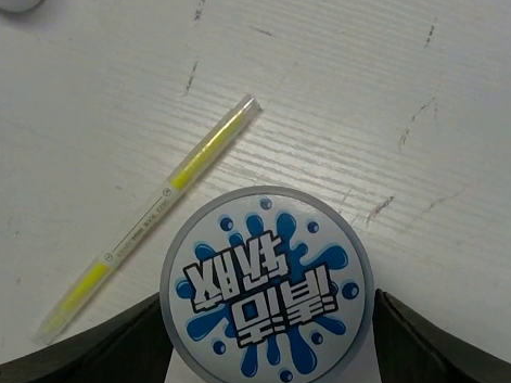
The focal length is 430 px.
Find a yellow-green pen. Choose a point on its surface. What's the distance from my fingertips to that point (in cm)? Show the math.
Where the fingertips would meet: pixel (274, 302), depth ≈ 14.9 cm
Yellow-green pen: pixel (238, 118), depth ≈ 19.2 cm
Ahead = object depth − fingertip depth = 19.2 − 14.9 = 4.3 cm
Right of the fingertips ≈ -1.8 cm
Down from the fingertips ≈ -7.8 cm
Straight-line distance = √(ahead² + right² + down²) = √(4.3² + (-1.8)² + (-7.8)²) = 9.1 cm
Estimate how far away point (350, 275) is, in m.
0.12
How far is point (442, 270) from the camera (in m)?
0.19
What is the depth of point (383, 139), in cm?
18.9
